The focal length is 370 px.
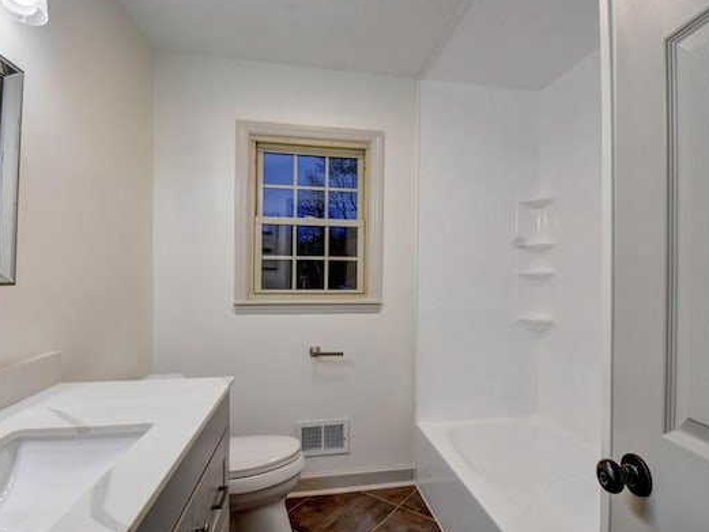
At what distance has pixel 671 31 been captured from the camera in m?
0.57

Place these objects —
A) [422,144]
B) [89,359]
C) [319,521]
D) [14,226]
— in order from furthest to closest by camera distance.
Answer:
[422,144] > [319,521] > [89,359] > [14,226]

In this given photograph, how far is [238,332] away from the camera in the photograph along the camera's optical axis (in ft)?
7.01

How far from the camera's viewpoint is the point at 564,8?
63.0 inches

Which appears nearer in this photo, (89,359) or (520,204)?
(89,359)

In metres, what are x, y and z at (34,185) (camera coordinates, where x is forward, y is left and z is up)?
(1.21, 0.97, 0.24)

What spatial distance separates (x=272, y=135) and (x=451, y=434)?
1991 millimetres

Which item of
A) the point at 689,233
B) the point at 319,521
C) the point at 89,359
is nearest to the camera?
the point at 689,233

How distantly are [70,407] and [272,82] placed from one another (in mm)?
1855

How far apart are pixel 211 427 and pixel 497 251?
1.87 metres

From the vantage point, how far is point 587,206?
192cm

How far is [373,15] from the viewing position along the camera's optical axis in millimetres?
1756

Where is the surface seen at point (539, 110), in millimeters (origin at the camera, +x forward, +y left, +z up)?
(2340, -1191, 990)

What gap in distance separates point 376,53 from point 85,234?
164cm

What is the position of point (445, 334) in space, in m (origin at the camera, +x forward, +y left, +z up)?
(2.25, -0.56, -0.42)

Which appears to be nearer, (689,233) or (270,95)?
(689,233)

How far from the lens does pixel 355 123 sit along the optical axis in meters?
2.24

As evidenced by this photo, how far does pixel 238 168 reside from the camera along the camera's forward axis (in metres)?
2.15

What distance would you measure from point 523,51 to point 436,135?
0.61 m

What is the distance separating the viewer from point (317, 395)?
2.18 meters

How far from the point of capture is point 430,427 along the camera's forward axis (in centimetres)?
214

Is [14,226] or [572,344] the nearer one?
[14,226]

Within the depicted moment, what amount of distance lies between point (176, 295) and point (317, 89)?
4.67 feet
